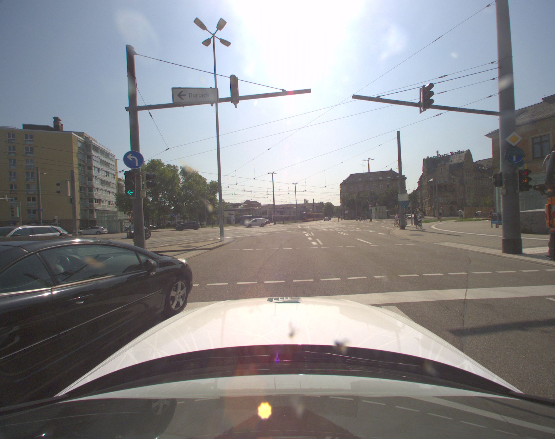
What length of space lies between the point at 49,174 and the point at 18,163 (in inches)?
219

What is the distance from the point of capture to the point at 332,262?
7311mm

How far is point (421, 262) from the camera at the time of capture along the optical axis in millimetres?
7011

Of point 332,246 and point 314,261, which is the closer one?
point 314,261

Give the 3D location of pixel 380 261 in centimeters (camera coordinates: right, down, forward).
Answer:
(348, 148, 728)

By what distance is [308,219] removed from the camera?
3018 inches

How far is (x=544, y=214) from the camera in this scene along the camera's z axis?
4267 millimetres

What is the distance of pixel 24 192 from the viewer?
45.0m

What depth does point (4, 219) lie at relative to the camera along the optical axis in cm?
4396

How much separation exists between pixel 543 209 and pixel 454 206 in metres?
95.9

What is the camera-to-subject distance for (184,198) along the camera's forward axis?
2585 inches

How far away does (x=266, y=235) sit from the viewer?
19.5 m

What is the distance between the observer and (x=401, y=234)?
17161mm

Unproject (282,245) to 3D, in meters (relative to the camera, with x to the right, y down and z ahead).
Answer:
(0.09, 1.59, 12.35)

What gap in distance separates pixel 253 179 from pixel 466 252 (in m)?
16.7

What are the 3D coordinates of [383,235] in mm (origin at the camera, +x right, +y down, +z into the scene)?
(8320, 1402, 16891)

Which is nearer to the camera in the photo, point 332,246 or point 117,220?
point 332,246

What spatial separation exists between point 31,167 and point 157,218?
98.4ft

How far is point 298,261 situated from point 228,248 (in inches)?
200

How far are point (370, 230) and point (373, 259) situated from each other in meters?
16.3

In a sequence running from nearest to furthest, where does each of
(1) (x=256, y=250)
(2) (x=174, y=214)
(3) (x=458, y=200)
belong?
(1) (x=256, y=250) < (2) (x=174, y=214) < (3) (x=458, y=200)

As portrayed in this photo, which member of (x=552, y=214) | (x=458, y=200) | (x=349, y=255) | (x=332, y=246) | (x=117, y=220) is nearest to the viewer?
(x=552, y=214)

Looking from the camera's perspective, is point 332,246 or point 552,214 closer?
point 552,214
